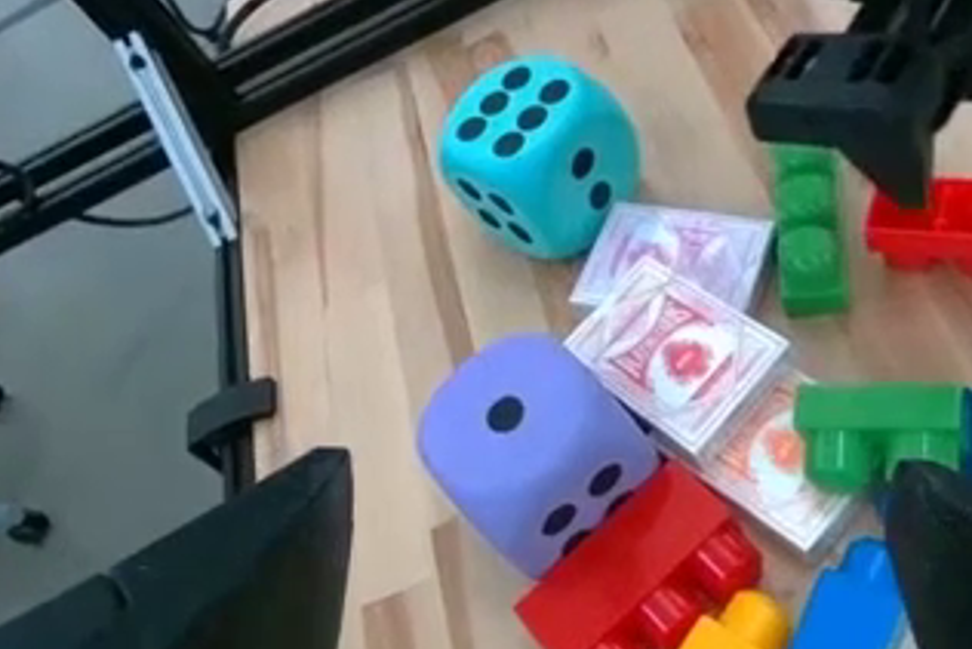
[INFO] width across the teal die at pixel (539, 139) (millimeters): 99
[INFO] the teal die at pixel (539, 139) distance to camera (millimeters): 502
